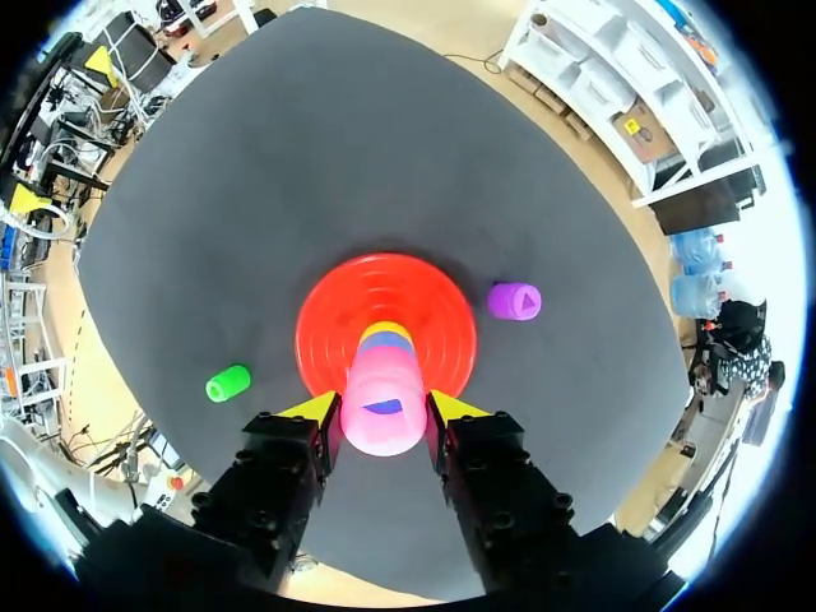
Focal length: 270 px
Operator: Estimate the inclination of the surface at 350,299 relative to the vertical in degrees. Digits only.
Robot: 85
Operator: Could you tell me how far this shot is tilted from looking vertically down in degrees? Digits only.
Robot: 5
